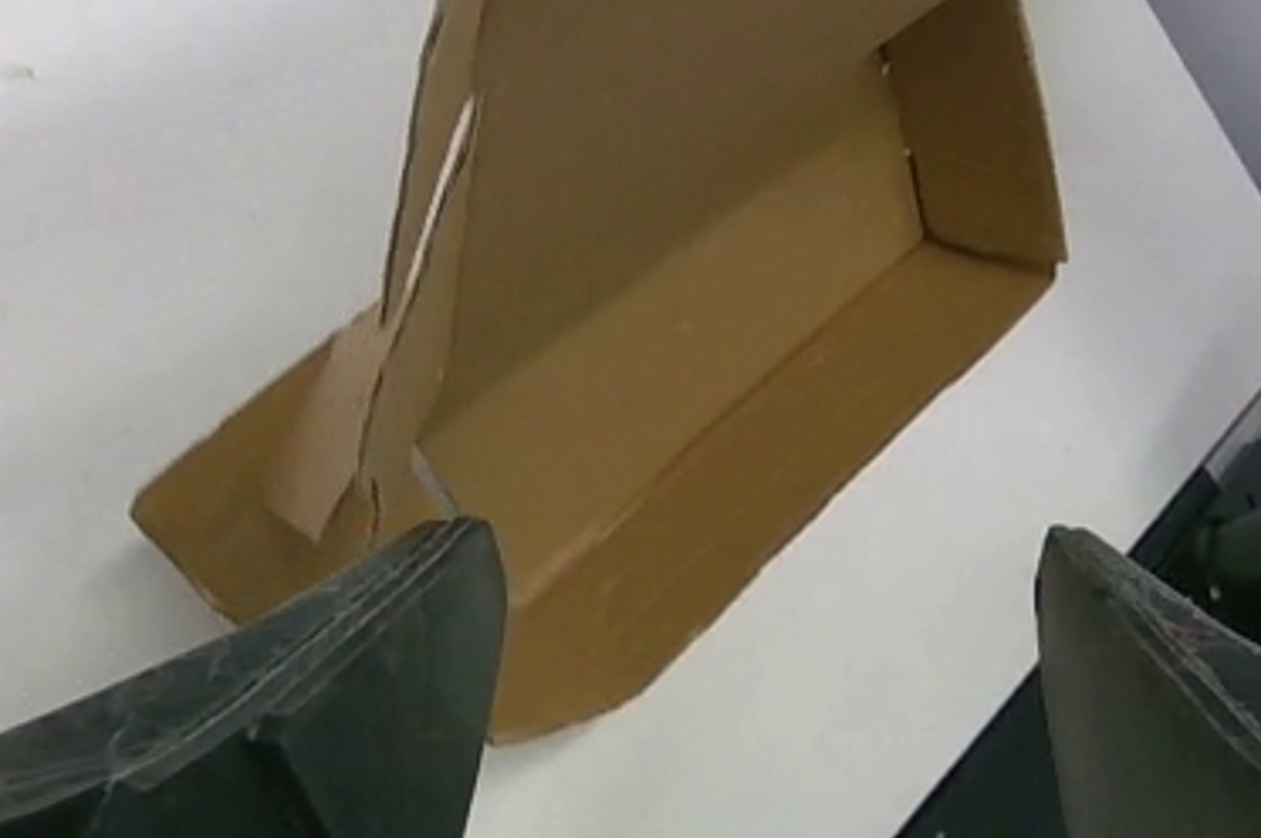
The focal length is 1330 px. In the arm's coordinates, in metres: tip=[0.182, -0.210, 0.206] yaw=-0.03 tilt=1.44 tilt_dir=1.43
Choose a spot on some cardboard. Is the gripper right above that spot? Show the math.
Cardboard: at (704, 241)
Spot straight below the gripper: (200, 810)
Gap right in the image ≈ 0.080 m
Gap up in the image ≈ 0.153 m
Image right, in the arm's axes = (cos(yaw), sin(yaw)) = (cos(-0.03), sin(-0.03)) = (1.000, -0.030)
Image up, in the arm's axes = (-sin(yaw), cos(yaw)) = (0.030, 1.000)
Move = gap right × image right + gap up × image up = 0.080 × (1.000, -0.030) + 0.153 × (0.030, 1.000) = (0.085, 0.151) m
New position = tip + move = (0.182, -0.210) + (0.085, 0.151) = (0.267, -0.059) m
Distance to move = √(0.085² + 0.151²) = 0.173 m
Lined up (within 0.02 m)? 0.173 ≥ 0.02, so no
